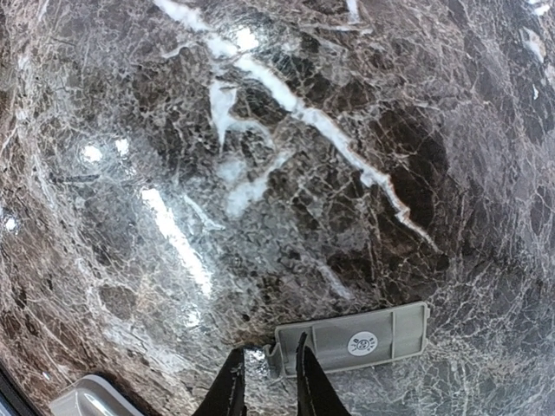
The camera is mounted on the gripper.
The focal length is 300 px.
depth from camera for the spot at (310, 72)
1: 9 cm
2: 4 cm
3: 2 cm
1
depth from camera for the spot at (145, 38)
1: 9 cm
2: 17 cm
1
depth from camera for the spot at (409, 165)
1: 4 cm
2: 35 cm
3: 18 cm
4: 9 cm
4
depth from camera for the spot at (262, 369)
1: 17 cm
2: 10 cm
2
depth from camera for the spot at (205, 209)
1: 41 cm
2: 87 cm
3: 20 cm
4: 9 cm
4
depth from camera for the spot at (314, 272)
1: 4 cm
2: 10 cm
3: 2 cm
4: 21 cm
2
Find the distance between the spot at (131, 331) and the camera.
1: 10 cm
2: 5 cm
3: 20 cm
1
